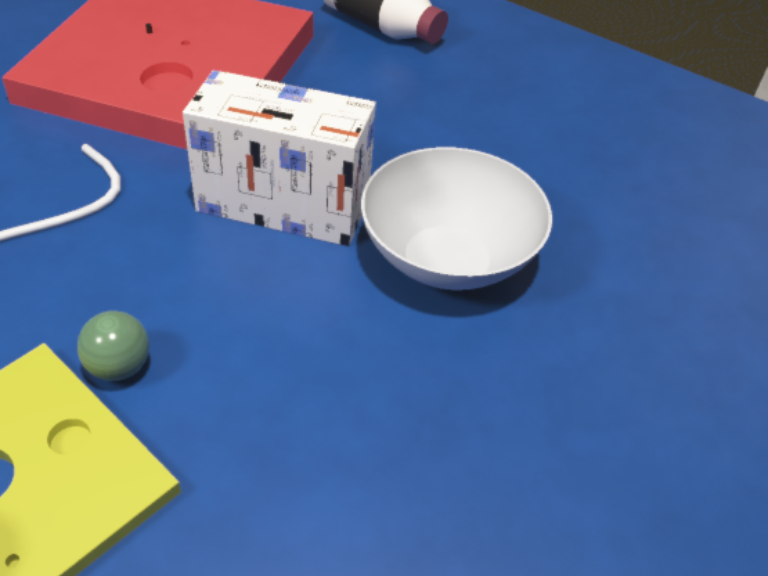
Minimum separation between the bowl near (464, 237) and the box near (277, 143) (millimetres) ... 6
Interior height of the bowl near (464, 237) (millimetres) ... 46
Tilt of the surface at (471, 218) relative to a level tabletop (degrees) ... 44
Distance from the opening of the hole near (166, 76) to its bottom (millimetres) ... 10
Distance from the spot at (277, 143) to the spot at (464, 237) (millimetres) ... 154
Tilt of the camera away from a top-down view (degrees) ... 43
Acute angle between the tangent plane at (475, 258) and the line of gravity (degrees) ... 90
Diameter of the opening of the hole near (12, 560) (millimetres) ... 7
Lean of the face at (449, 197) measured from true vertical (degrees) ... 41
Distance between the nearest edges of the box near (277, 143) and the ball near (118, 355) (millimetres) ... 127
